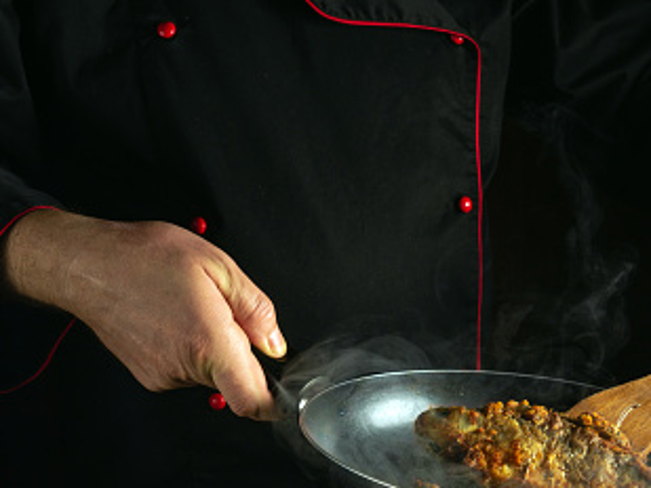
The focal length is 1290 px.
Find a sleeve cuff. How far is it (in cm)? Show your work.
Position in the image: (9, 333)
Edge pixels: (7, 224), (11, 392)
Size in pixels = sqrt((11 - 7)^2 + (392 - 224)^2) = 168 px
Physical size: about 10.7 cm
Depth = focal length * physical size / size in pixels = 1290 * 10.7 / 168 = 82.2 cm
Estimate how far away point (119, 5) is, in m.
0.83
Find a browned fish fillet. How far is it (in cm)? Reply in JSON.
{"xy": [555, 461], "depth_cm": 80.1}
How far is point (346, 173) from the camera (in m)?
0.90
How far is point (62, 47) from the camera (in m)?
0.82
